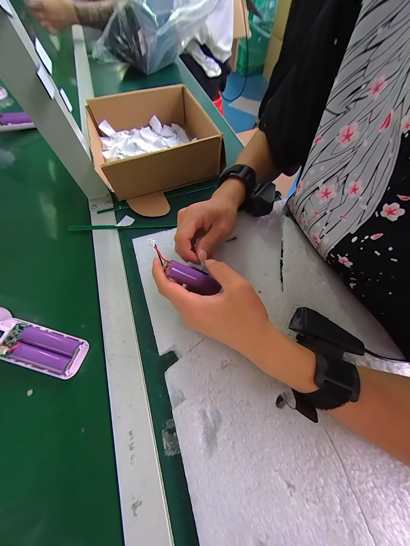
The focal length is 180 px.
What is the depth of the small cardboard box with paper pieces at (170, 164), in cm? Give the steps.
Edge pixels: (90, 149), (224, 149)
Real size ≈ 26.4 cm
Size in the image = 224 - 90 = 134 px
Distance from the camera = focal length * real size / size in the image = 180 * 26.4 / 134 = 35.5 cm
